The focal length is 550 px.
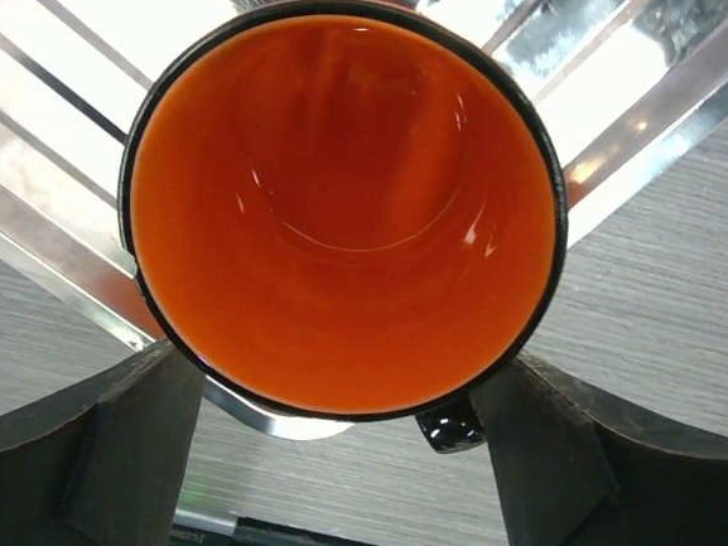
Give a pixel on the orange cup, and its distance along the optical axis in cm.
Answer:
[342, 208], 18.6 cm

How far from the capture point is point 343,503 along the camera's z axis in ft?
0.876

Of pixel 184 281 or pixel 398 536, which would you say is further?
pixel 398 536

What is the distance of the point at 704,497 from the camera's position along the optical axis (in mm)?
55

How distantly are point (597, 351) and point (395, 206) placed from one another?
105 millimetres

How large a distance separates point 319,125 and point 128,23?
6.8cm

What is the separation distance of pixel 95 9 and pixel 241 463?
0.647ft

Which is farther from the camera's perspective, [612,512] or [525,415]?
[525,415]

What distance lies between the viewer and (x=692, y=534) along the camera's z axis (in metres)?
0.058

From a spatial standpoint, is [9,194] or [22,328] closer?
[9,194]

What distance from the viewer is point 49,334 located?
8.92 inches

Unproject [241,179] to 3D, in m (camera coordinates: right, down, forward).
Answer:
(-0.037, -0.028, 0.162)

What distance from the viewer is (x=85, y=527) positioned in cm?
8.1

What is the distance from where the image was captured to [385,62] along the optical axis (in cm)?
16.9

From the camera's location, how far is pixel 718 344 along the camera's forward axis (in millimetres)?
217

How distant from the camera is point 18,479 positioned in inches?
2.54

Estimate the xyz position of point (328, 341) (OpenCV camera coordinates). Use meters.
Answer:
(-0.009, 0.018, 0.142)

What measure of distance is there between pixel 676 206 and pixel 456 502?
16.5 centimetres
